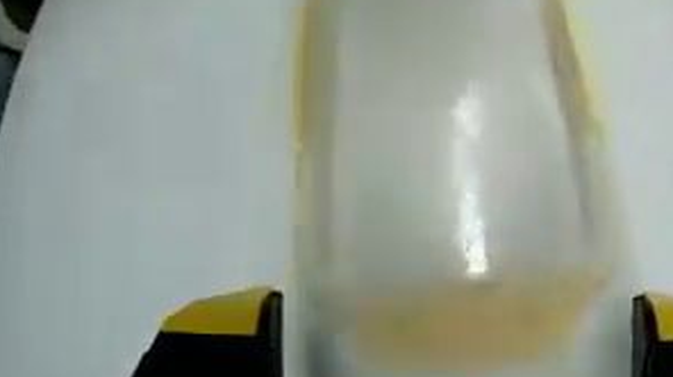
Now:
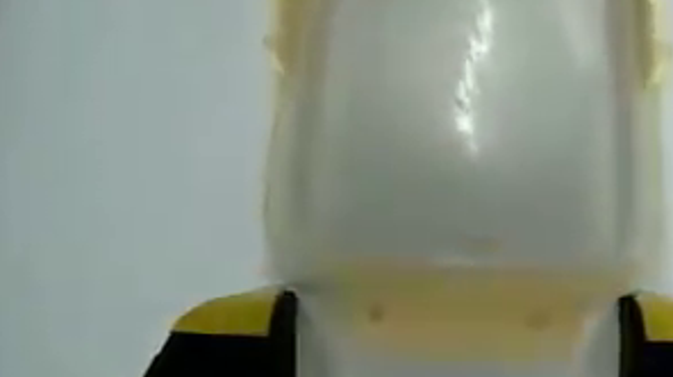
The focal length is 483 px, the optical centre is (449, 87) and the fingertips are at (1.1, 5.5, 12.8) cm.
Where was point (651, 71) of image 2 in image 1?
[588, 114]
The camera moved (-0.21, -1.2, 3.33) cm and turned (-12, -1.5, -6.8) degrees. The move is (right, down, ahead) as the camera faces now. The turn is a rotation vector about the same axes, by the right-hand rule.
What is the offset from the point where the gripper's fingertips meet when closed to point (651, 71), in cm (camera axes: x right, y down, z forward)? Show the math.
Same point in image 1: (588, 114)
Lens distortion: too large to triangulate
Depth ≈ 14.1 cm
Right of the camera ≈ 6.3 cm
Down from the camera ≈ -0.5 cm
Offset = (right, down, depth) - fingertips = (6.3, -0.5, 14.1) - (1.1, 5.5, 12.8) = (5.2, -6.0, 1.3) cm
Between the fingers? no
